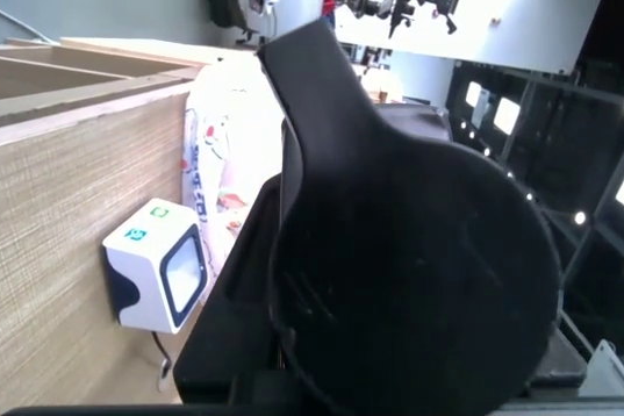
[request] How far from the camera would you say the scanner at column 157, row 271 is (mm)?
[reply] Looks like 360 mm.
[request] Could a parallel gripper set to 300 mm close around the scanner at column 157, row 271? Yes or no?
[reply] Yes.
